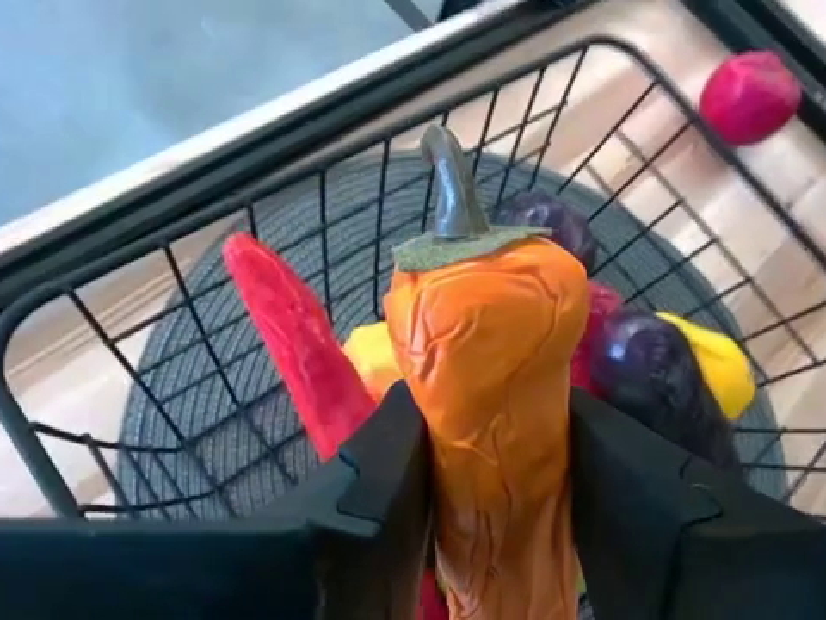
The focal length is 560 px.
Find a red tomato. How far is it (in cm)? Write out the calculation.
Position in the image: (749, 104)
Edge pixels: (719, 66), (780, 127)
Span in the image = sqrt((780 - 719)**2 + (127 - 66)**2) = 86 px
Actual span ~ 6.4 cm
Distance = focal length * actual span / span in the image = 560 * 6.4 / 86 = 41.7 cm
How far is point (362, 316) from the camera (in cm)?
31.1
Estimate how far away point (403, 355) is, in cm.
8.7
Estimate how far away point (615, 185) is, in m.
0.396
